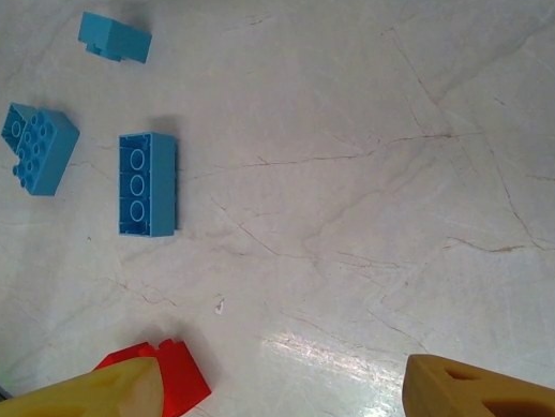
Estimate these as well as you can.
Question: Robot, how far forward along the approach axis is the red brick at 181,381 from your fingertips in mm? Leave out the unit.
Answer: 117

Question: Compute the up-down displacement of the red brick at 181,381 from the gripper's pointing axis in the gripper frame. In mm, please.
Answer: down 126

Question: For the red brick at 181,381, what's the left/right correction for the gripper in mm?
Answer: left 58

